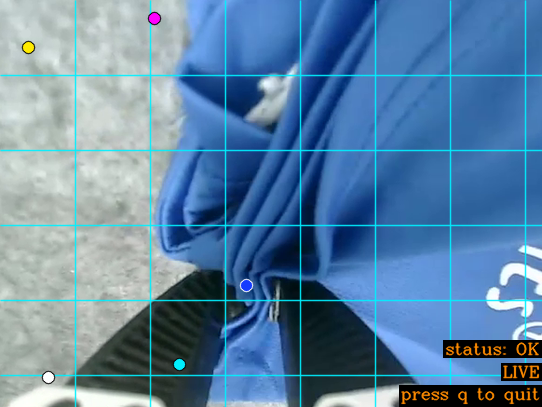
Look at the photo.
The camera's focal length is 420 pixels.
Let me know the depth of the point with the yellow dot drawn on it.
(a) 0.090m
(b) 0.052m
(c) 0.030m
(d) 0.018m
a

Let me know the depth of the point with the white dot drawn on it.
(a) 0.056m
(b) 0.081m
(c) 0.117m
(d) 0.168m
d

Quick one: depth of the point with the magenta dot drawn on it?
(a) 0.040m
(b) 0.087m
b

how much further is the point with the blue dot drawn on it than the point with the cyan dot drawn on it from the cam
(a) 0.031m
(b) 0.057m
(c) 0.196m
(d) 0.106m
a

